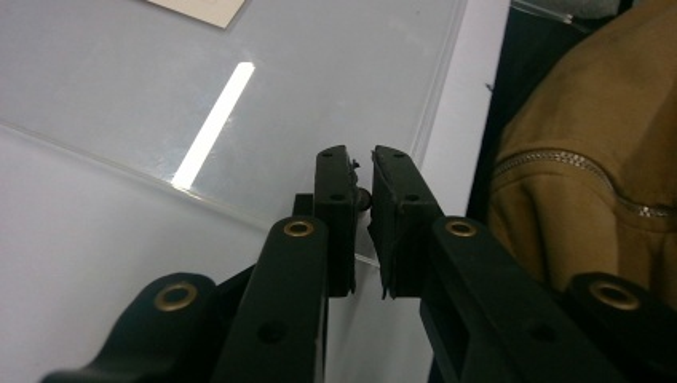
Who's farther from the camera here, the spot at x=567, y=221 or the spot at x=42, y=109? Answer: the spot at x=567, y=221
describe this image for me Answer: A black two-finger gripper with brass-coloured rings at its joints points at a white tabletop partly covered by a clear sheet, with brown zippered fabric off to the right.
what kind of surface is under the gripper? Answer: white tabletop with a clear sheet on it
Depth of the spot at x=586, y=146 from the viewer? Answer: about 6.9 inches
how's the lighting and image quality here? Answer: dim and a bit grainy, with a bright glare streak
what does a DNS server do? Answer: It translates domain names into IP addresses.
